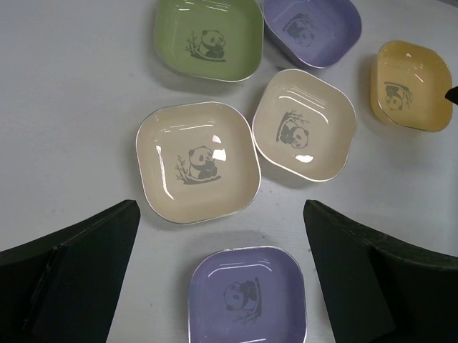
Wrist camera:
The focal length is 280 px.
- Euclidean distance to the cream panda-printed plate located at (x=199, y=164) from fingertips: 22 centimetres.
- the green plate located at (x=209, y=39) left-right relation to gripper: Left.
- approach-axis distance from the gripper tips to the green plate located at (x=209, y=39): 32 centimetres.
- the lavender plate located at (x=247, y=293) left/right of gripper: Right.
